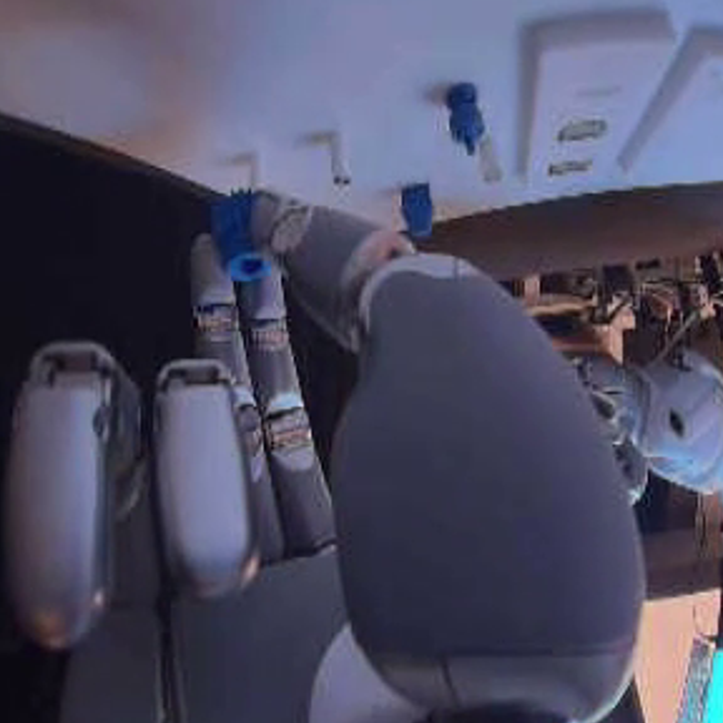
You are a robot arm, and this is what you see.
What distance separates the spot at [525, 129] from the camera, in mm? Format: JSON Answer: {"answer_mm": 136}
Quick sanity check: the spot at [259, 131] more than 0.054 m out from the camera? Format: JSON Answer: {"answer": true}
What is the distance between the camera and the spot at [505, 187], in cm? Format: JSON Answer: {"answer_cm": 20.4}
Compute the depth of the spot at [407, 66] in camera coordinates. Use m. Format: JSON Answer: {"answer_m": 0.101}
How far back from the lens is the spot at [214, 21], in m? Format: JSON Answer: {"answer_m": 0.070}
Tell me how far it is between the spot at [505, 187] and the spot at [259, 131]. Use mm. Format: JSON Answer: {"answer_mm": 160}
